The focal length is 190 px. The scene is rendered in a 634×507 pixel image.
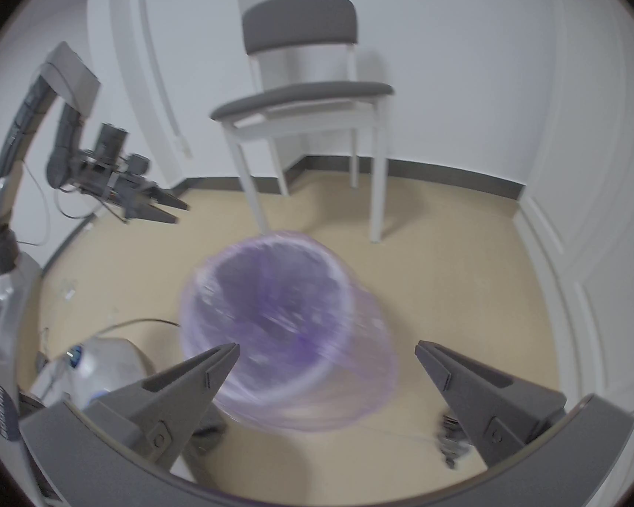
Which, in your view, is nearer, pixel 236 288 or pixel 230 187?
pixel 236 288

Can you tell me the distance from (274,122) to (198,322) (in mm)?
391

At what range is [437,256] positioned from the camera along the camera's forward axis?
1.732 ft

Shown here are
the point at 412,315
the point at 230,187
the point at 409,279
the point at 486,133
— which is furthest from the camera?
the point at 230,187

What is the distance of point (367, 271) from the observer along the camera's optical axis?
1.743ft

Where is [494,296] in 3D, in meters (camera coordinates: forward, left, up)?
(0.399, -0.488, -0.123)

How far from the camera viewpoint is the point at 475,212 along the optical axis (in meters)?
0.64

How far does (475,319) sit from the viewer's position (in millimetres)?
376

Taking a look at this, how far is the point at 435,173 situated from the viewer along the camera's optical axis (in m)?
0.79

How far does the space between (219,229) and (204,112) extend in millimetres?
582

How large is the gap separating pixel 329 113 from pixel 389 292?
445 mm

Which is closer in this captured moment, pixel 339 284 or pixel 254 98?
pixel 339 284

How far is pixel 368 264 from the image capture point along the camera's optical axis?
548mm

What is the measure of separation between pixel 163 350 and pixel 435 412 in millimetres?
693

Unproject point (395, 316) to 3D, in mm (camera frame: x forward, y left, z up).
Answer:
(430, -188, -152)

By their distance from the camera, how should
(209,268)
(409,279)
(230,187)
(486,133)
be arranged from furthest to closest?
(230,187) → (486,133) → (409,279) → (209,268)

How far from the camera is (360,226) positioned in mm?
666

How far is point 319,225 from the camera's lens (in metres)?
0.70

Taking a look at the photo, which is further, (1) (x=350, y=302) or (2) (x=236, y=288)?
(2) (x=236, y=288)

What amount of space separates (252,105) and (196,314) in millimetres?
376

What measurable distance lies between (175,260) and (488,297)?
3.613ft

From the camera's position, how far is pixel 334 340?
190 millimetres

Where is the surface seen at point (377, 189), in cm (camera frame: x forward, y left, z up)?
(47.6, -15.9, 17.0)
